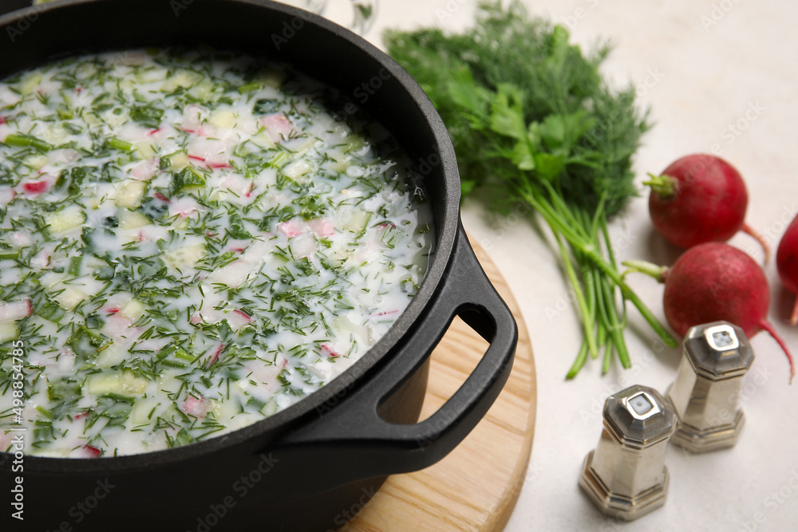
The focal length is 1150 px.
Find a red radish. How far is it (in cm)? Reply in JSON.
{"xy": [701, 202], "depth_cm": 49.1}
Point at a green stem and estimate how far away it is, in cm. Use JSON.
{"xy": [603, 267], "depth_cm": 48.9}
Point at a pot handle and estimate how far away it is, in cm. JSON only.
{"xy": [445, 427], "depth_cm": 32.7}
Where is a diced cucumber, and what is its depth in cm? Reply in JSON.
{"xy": [116, 384], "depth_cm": 36.4}
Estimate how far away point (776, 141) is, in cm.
55.9
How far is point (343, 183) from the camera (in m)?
0.417
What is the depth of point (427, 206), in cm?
40.7
